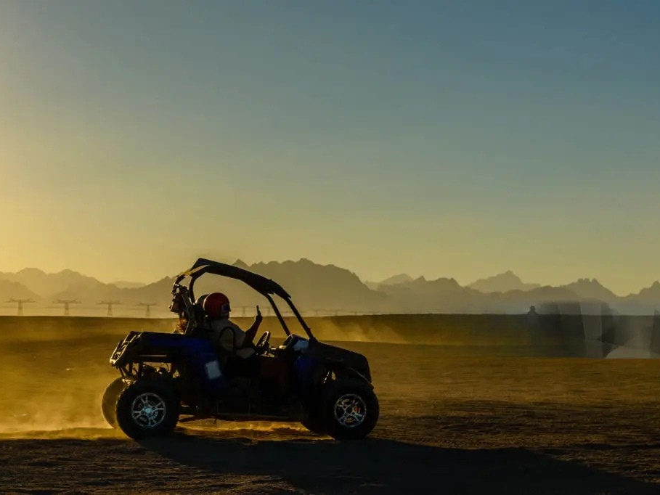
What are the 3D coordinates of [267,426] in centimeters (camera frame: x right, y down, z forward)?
(-108, 311, 1786)

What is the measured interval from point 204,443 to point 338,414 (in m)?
2.12

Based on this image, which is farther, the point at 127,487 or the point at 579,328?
the point at 579,328

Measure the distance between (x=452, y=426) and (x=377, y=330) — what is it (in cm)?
5301

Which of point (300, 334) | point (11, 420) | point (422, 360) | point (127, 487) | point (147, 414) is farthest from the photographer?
point (300, 334)

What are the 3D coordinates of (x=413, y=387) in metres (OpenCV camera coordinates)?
(2.32, 3.89, 28.63)

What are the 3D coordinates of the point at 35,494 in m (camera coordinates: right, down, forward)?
(-3.06, 2.57, 10.70)

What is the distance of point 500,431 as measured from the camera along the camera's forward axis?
17024 millimetres

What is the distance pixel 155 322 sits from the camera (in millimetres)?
66278

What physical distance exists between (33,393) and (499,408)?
12618mm

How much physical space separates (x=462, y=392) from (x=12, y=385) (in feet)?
41.3

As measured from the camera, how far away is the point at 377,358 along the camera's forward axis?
1640 inches

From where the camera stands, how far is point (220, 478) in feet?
38.8

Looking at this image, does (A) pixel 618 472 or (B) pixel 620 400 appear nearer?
(A) pixel 618 472

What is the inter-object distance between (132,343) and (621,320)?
6343 cm

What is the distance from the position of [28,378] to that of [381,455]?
19884 mm

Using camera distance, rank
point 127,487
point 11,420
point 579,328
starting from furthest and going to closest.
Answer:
point 579,328, point 11,420, point 127,487

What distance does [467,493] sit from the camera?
36.9 feet

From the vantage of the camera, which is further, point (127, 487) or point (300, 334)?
point (300, 334)

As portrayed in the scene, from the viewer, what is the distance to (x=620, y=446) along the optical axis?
15.1 metres

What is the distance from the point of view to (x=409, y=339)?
67.5 m

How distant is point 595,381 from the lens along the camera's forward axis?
30527 millimetres

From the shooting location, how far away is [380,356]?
4296 cm
